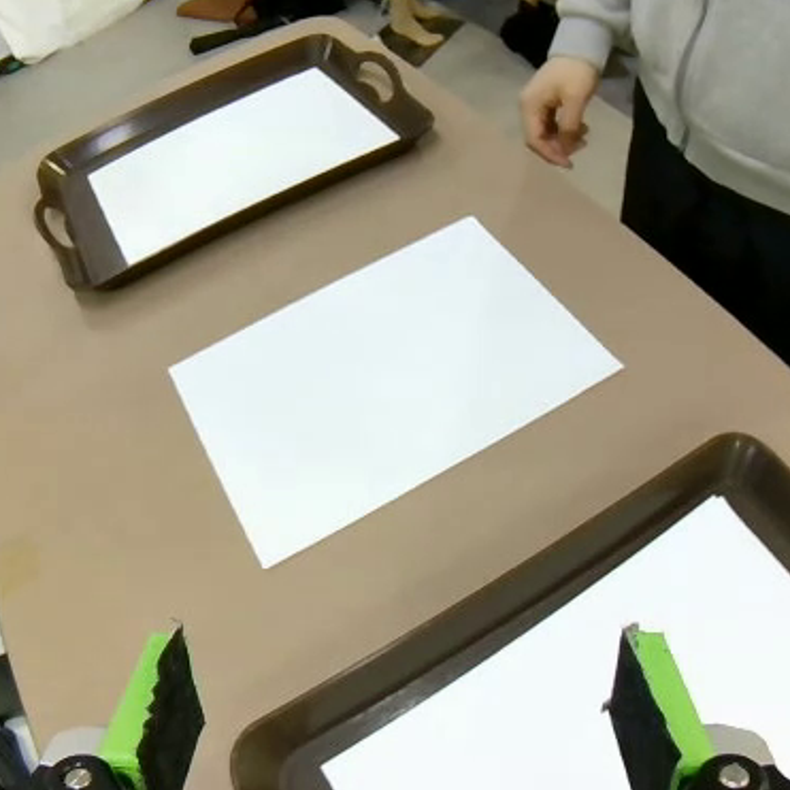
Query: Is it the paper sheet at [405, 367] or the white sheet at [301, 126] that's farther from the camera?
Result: the white sheet
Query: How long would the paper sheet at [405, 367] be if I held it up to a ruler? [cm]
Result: approximately 29.1 cm
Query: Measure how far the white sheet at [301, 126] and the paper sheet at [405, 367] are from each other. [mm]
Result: approximately 364 mm
